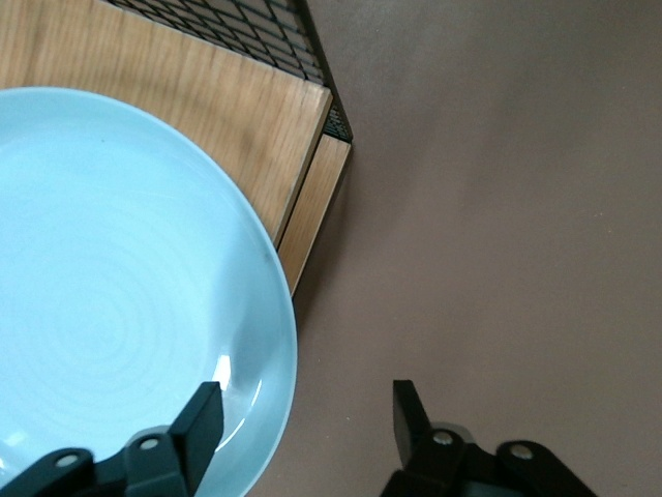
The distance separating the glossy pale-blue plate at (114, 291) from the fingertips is 8.9 cm.
